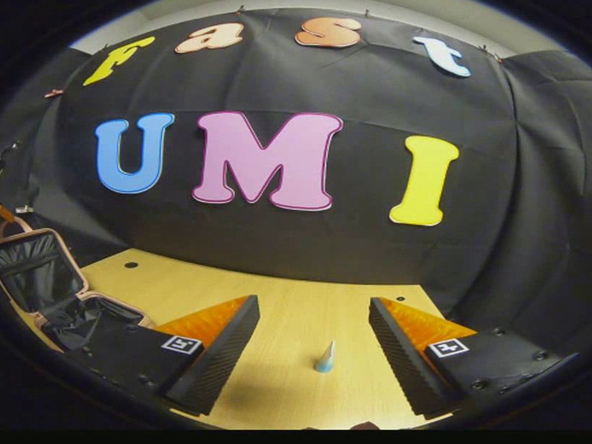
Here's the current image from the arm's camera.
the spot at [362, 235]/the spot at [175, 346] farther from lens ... spot at [362, 235]
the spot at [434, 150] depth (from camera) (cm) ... 49.0
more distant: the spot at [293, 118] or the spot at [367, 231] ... spot at [367, 231]
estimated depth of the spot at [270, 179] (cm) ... 54.8
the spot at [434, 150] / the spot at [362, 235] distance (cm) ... 35.2
